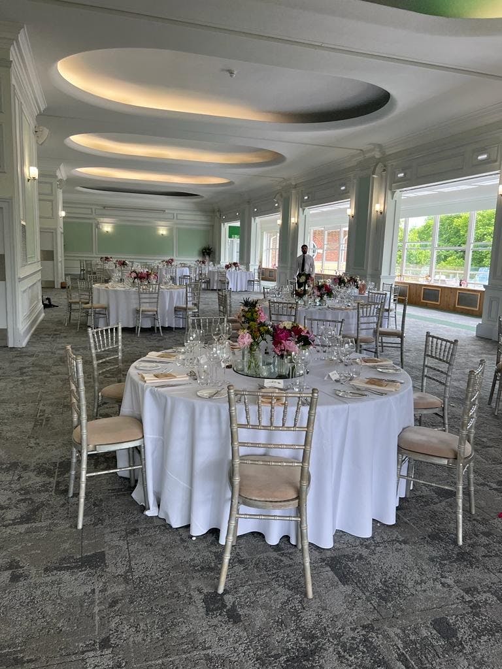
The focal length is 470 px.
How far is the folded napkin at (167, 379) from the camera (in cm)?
296.3
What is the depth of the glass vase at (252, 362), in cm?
321.7
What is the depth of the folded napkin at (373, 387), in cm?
295.7
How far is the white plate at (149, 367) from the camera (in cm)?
321.9
